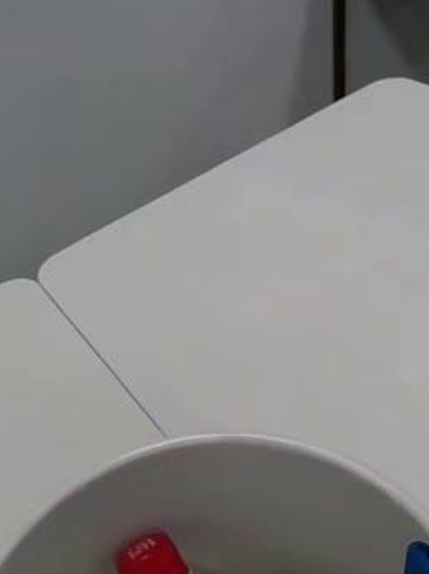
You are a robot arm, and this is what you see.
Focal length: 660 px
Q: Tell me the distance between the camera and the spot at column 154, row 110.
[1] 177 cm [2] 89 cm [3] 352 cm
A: 1
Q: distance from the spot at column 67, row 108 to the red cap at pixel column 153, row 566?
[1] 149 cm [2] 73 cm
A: 1
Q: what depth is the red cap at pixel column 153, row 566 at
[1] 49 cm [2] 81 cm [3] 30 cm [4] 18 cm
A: 3
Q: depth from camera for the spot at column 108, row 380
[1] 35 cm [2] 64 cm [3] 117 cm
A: 2
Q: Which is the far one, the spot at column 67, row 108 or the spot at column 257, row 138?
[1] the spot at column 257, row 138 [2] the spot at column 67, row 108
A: 1
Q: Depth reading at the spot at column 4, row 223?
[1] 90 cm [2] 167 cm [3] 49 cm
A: 2
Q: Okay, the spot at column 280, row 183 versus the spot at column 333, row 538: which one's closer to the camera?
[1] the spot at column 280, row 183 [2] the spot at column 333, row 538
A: 2
